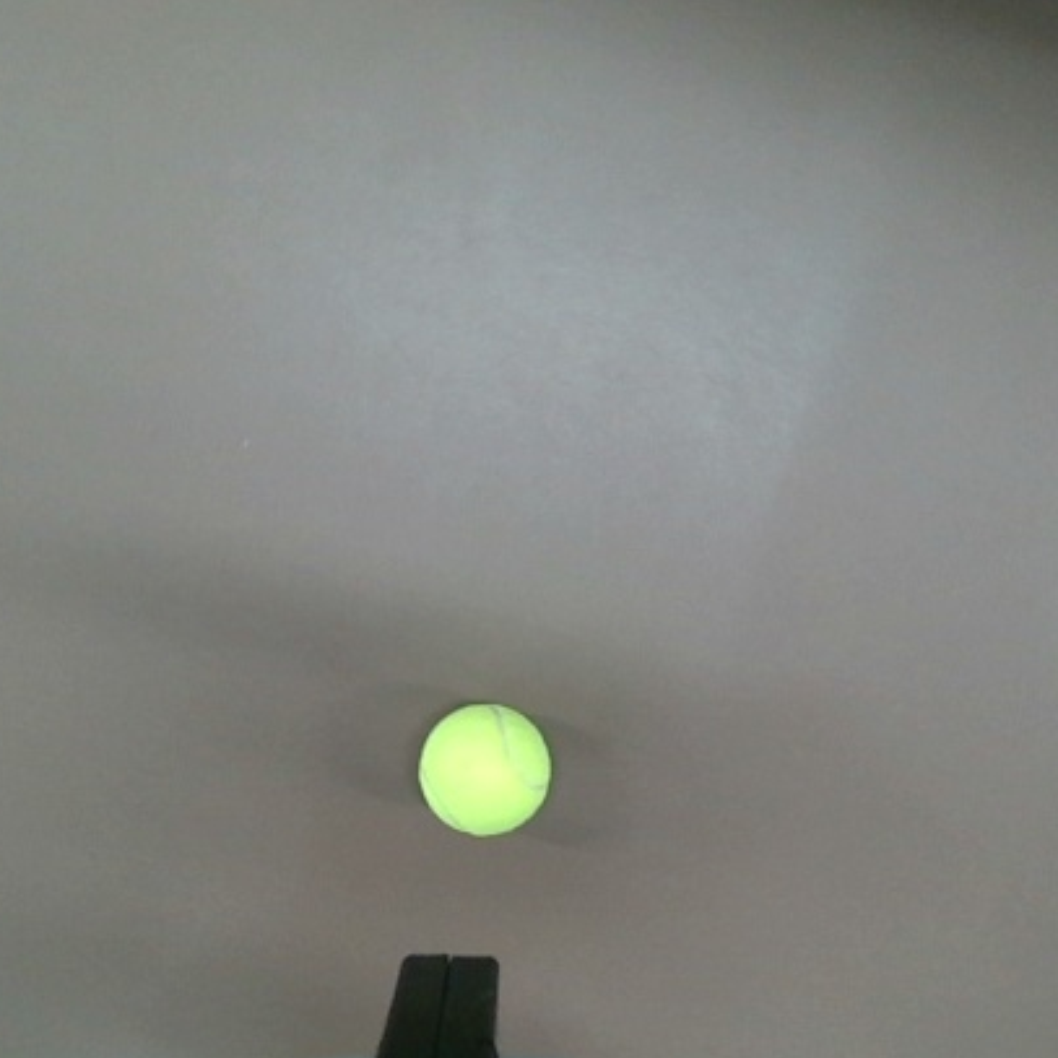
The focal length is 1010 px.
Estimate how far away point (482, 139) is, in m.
0.487
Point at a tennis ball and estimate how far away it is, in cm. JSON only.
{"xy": [487, 765], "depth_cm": 49.6}
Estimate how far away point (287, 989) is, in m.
0.566
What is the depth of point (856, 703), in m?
0.540
